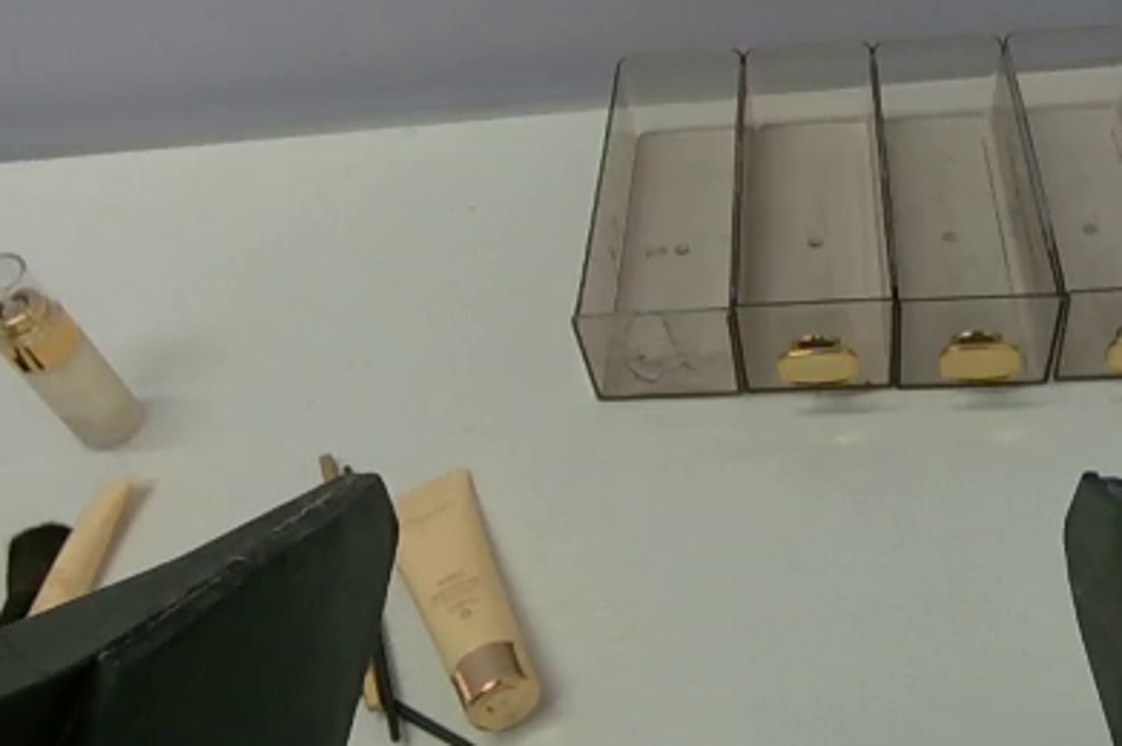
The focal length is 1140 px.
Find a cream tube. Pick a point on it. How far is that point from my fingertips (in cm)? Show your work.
Where the fingertips would meet: at (722, 498), depth ≈ 14.9 cm
Cream tube: at (449, 560), depth ≈ 52.3 cm
Forward = object depth - fingertip depth = 52.3 - 14.9 = 37.4 cm
Right of the fingertips ≈ -12.6 cm
Down from the fingertips ≈ 8.1 cm
Total distance = sqrt(forward^2 + right^2 + down^2) = sqrt(37.4^2 + (-12.6)^2 + 8.1^2) = 40.3 cm
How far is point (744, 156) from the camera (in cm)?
69.0
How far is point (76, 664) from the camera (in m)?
0.083
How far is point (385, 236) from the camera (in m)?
0.706
